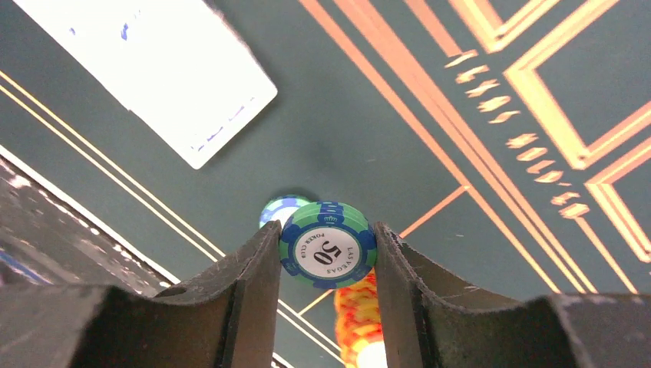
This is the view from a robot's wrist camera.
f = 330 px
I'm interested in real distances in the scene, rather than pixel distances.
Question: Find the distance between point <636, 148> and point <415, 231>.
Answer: 142 millimeters

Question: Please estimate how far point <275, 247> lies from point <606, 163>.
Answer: 212 millimeters

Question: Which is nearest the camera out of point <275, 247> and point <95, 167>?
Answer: point <275, 247>

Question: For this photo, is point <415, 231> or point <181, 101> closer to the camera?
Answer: point <181, 101>

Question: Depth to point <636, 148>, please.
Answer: 201 millimeters

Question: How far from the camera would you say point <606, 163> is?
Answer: 205 millimeters

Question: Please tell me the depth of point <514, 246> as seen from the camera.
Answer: 227 millimeters

